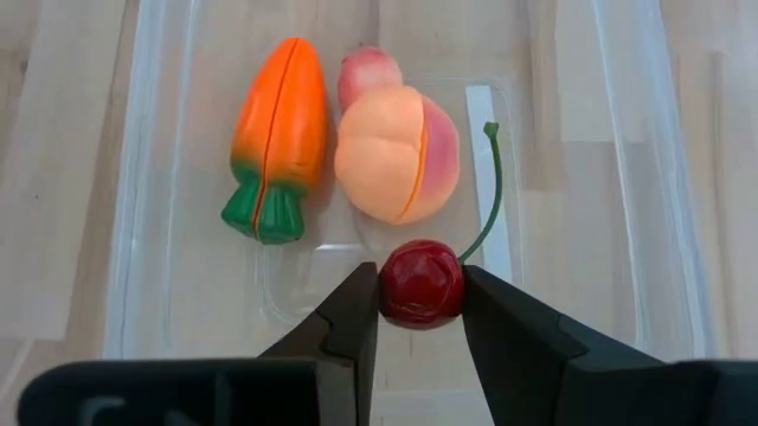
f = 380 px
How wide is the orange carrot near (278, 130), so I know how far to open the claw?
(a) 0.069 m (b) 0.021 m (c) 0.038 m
(c)
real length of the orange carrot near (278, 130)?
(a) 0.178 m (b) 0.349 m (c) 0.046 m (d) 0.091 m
(d)
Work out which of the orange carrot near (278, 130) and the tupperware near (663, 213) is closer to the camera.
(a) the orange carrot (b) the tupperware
(a)
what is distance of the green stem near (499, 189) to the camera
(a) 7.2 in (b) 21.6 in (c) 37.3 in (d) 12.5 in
(a)
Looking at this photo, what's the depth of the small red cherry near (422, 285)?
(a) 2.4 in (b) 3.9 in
(b)
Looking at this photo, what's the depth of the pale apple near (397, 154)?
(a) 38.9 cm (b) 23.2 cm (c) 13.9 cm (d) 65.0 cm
(c)
